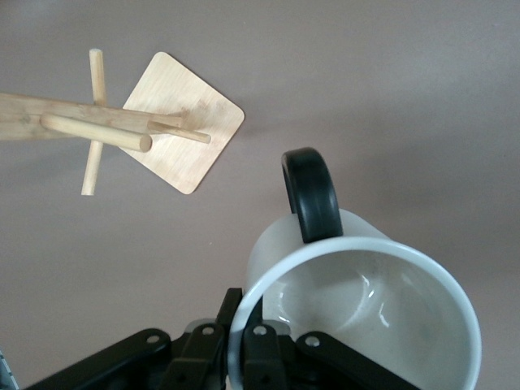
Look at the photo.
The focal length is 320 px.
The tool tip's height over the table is 35.3 cm.
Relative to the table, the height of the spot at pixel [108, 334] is 0.0 cm.
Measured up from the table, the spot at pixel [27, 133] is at 31.9 cm.
